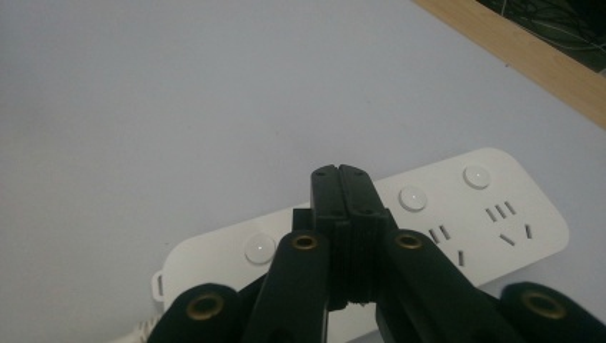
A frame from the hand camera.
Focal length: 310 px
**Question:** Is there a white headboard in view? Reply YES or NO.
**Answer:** NO

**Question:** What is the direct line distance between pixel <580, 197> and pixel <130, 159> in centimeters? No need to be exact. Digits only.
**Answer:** 30

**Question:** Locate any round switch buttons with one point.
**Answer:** <412, 197>

